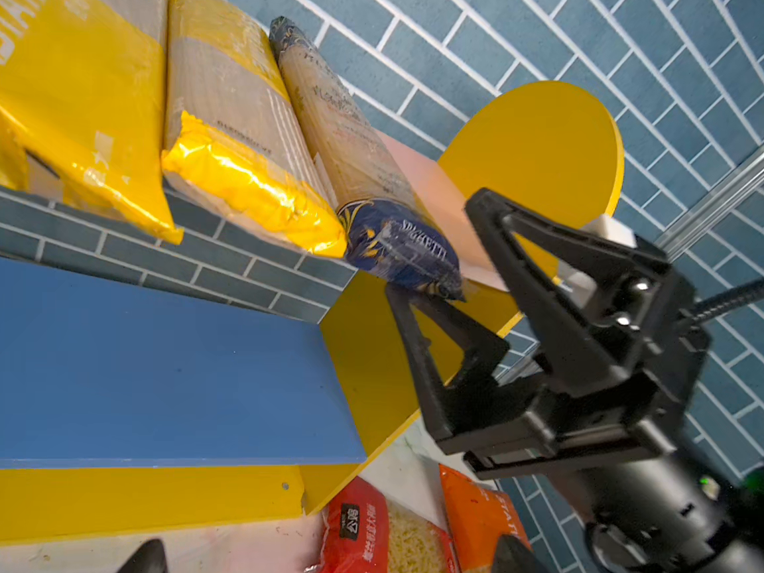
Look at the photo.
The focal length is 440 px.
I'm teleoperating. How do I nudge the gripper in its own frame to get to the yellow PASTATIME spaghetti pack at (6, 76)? 8.8 cm to the left, 8.4 cm up, 7.7 cm forward
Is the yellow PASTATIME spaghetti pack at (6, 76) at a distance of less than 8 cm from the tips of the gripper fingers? no
